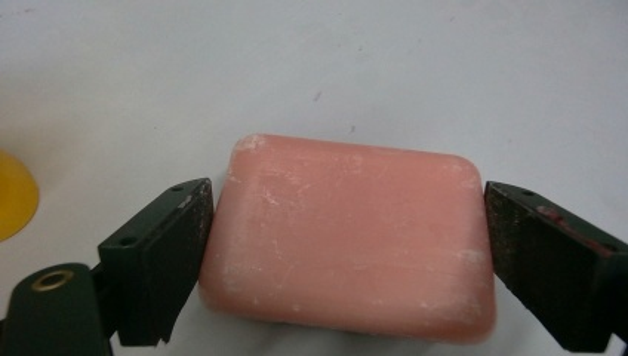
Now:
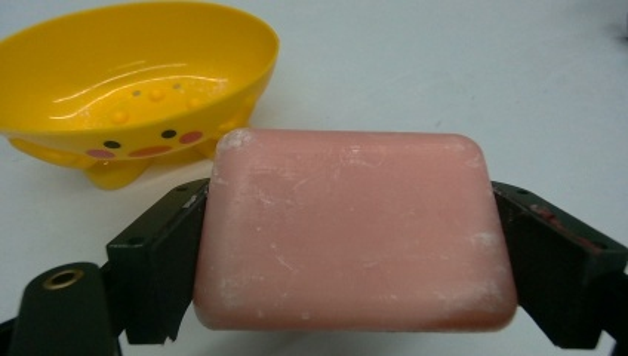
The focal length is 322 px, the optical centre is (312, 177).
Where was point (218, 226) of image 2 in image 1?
moved
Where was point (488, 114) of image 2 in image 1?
[384, 67]
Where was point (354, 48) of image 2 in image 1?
[191, 18]
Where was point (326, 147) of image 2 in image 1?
moved
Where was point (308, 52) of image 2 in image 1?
[124, 39]
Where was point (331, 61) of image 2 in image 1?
[157, 44]
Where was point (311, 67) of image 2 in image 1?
[129, 59]
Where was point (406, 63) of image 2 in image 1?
[265, 22]
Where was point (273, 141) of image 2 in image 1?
moved
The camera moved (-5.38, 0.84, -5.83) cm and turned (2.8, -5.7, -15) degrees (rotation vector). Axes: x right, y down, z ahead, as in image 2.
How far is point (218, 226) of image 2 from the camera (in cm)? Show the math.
In image 1: it moved, so can't triangulate
Depth by eye: about 7.6 cm
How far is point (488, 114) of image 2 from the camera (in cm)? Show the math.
In image 1: (384, 67)
Lens distortion: small
Without the rotation = (384, 67) rotated by (-2.8, 5.7, 15) degrees = (442, 108)
Parallax in x = 442 - 488 = -46 px
Pixels from centre = 442 - 312 = 130 px
Depth = (focal length * move right - pixels from centre * move ahead) / parallax = (322 * (-5.38) - 130 * (-5.83)) / (-46) = (-1732.36 - (-757.9)) / (-46) = -974.46 / (-46) = 21.2 cm
